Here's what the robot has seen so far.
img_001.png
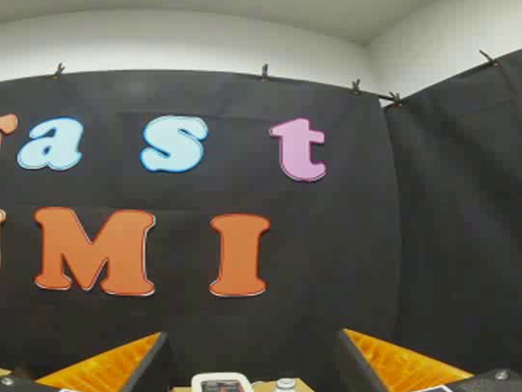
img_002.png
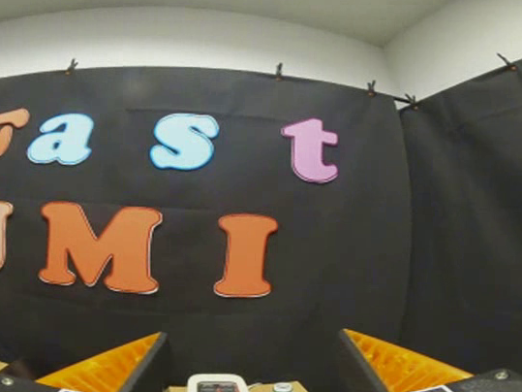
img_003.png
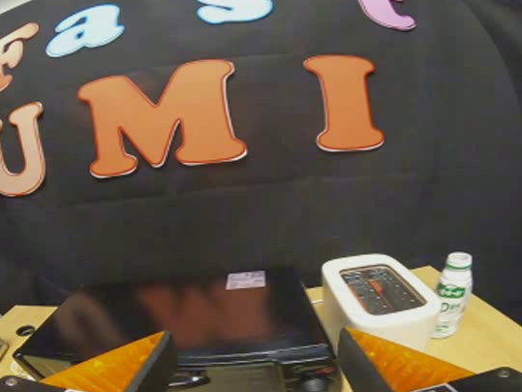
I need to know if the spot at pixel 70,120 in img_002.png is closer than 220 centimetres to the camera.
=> Yes.
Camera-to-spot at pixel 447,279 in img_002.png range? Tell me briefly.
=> Somewhere near 86.6 centimetres.
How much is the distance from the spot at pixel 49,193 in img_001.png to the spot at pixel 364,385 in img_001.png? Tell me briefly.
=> approx 98.9 centimetres
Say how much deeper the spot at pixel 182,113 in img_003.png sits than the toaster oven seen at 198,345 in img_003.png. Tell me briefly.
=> 42.6 centimetres behind.
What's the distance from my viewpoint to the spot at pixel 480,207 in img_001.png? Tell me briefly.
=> 80.5 centimetres.
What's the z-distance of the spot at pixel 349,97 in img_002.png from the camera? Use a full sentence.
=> The camera is 112.0 centimetres from the spot at pixel 349,97 in img_002.png.
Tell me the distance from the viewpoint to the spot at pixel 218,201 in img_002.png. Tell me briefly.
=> Its depth is about 91.6 centimetres.
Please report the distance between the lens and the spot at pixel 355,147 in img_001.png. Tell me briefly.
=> Close to 110.7 centimetres.
